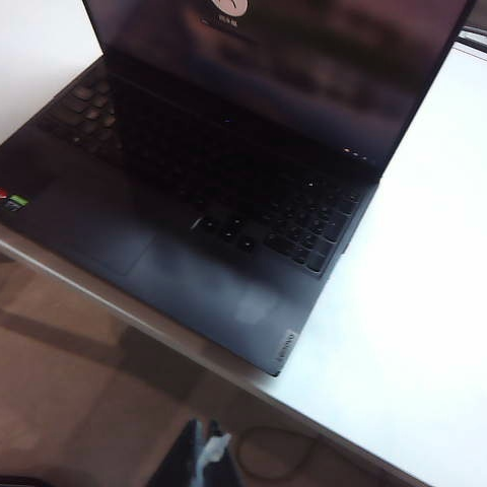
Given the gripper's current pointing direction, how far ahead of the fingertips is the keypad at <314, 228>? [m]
Approx. 0.331 metres.
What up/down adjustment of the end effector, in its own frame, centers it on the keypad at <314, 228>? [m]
Move the gripper 0.143 metres down.
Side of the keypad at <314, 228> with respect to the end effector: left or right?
The answer is right.
